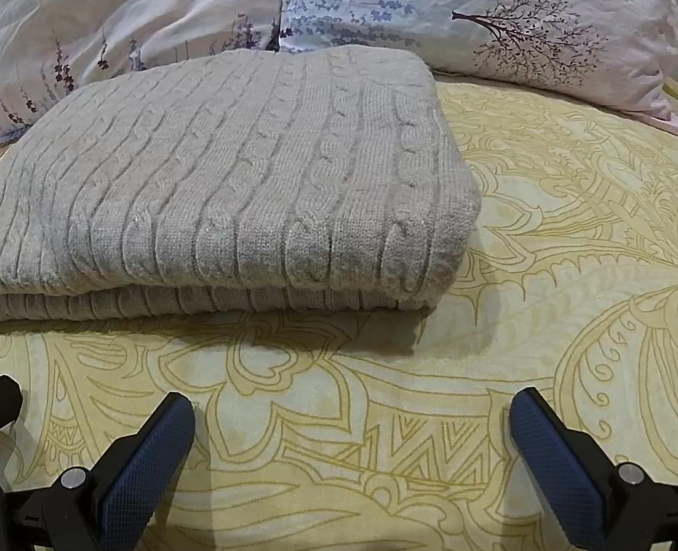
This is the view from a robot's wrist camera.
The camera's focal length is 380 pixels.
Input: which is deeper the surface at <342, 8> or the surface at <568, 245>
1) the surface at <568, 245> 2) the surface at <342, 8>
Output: 2) the surface at <342, 8>
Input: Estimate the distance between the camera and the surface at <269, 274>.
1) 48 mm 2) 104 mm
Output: 2) 104 mm
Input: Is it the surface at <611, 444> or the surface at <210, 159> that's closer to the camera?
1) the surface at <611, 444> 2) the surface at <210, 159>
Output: 1) the surface at <611, 444>
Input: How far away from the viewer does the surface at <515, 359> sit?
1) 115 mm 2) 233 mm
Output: 1) 115 mm
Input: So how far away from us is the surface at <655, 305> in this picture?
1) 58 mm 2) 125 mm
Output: 2) 125 mm
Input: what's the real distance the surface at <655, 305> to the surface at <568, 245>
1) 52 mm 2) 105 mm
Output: 1) 52 mm
